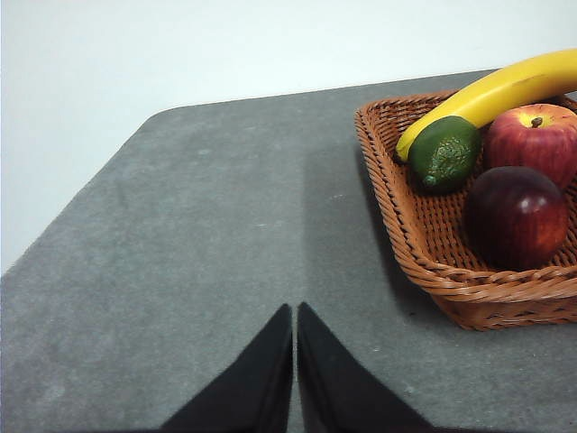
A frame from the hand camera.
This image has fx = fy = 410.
> If the red apple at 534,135 drifted to the right in the image, would it gain clearance from the green fruit at 444,152?
yes
> For a viewer looking at a mirror reflection of this photo, which item sits on the right-hand side, the banana or the green fruit at 444,152?
the green fruit
> Suppose the image is cut in two down the middle and only the left piece is saved. Is the red apple in the saved piece?
no
> If someone looks at this photo as it is, which side, right or left, should they search for the banana?
right
